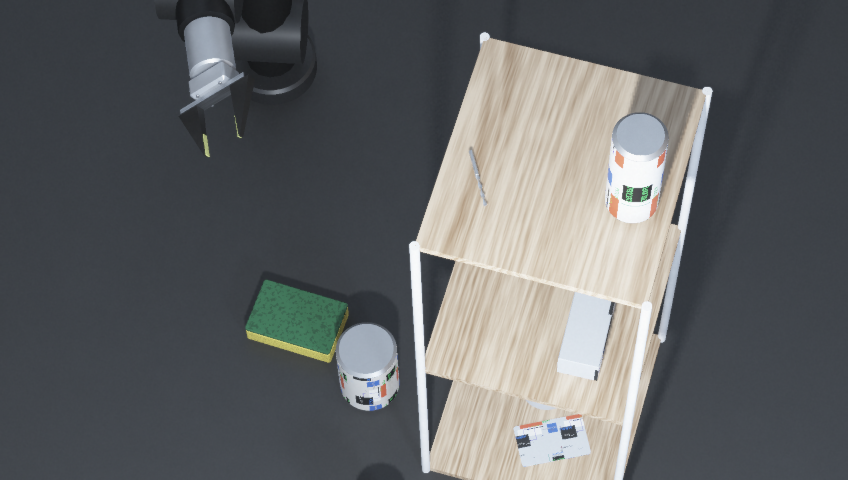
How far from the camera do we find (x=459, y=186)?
2208mm

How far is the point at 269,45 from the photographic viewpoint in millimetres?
2860

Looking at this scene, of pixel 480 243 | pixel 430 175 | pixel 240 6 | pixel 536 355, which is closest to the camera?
pixel 480 243

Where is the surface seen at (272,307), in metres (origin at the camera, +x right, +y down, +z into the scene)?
(-0.190, 0.085, 2.795)

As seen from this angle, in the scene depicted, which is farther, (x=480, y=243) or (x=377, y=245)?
(x=377, y=245)

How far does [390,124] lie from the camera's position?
294.6 cm

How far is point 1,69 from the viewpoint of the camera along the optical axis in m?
2.996

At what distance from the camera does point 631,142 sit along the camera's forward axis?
2074 millimetres

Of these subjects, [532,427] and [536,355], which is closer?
[536,355]

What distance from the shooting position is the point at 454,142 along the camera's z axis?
2.231 m

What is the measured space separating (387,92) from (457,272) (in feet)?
1.737

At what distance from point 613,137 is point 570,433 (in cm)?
73.3

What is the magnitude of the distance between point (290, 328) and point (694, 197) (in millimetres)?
554

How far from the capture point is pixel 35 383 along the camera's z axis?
2788mm

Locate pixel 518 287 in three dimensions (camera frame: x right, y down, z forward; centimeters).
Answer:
(10.6, 5.3, 249.1)

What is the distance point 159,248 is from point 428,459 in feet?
1.532

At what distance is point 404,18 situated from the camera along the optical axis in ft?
9.907
